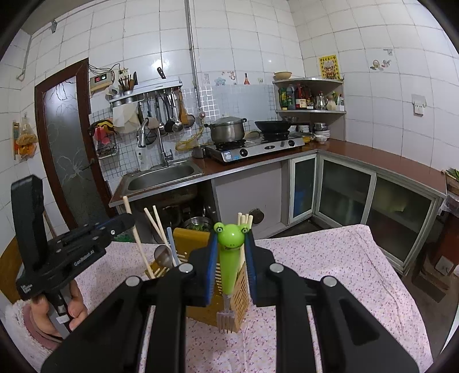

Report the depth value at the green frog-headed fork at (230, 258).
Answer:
0.119 m
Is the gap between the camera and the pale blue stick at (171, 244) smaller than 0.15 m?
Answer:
no
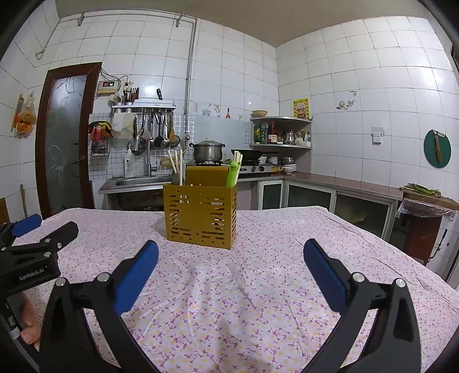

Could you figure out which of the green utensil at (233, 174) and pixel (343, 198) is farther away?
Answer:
pixel (343, 198)
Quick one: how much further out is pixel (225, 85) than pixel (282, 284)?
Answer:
1.545 m
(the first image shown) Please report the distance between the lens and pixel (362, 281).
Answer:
0.264 m
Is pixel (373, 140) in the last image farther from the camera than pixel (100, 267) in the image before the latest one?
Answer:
yes
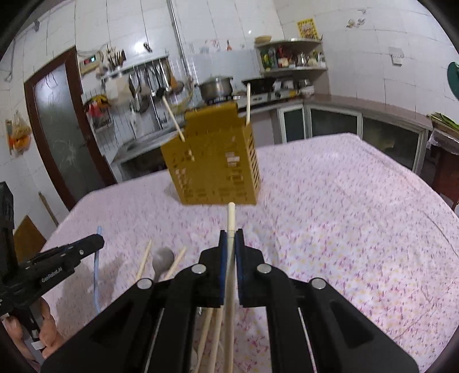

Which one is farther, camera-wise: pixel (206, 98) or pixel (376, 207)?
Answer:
pixel (206, 98)
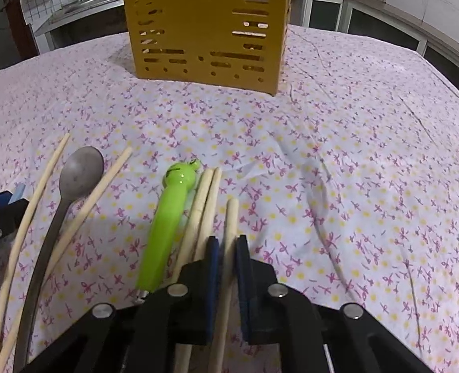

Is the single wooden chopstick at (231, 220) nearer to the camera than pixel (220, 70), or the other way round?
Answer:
the single wooden chopstick at (231, 220)
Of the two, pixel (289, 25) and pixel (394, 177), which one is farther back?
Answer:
pixel (289, 25)
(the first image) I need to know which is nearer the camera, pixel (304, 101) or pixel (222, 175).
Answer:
pixel (222, 175)
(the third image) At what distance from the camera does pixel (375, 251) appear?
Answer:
0.155 m
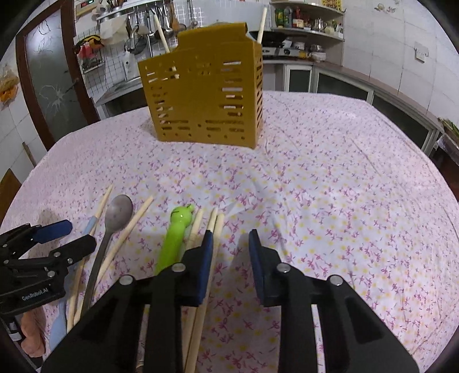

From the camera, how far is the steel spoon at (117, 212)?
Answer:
0.149 m
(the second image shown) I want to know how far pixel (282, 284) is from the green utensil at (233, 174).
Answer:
0.254 m
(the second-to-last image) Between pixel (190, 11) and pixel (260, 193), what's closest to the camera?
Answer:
pixel (260, 193)
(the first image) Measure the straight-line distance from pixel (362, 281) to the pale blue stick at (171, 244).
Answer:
0.409 m
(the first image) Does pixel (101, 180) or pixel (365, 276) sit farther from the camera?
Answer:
pixel (101, 180)
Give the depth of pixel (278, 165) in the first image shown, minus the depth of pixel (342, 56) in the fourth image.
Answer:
0.987 m
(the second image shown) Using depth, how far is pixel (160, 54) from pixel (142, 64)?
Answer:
0.214 m
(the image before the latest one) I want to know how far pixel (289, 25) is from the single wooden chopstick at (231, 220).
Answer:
0.381 m
